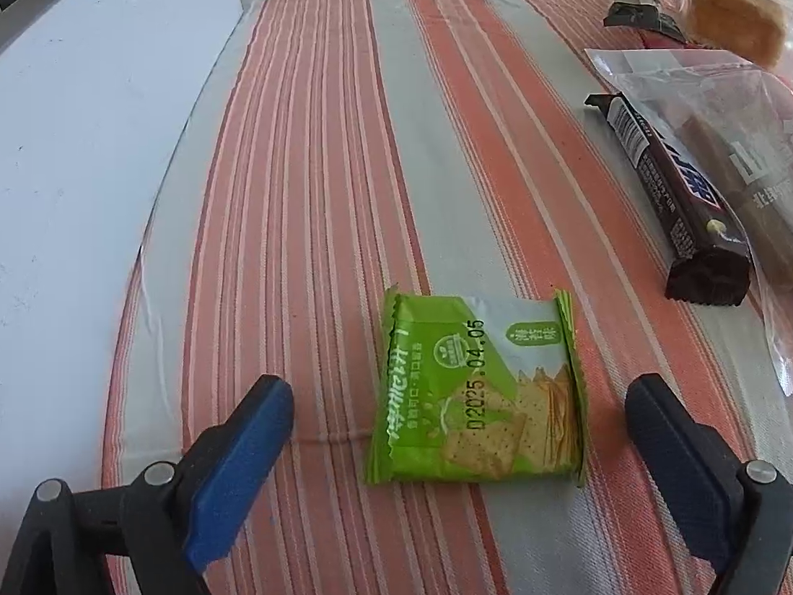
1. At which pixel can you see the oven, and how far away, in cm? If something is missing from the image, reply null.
null
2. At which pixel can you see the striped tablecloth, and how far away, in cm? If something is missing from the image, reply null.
(320, 137), 18.2 cm
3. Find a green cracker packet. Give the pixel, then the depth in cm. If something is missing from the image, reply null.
(476, 389), 10.6 cm
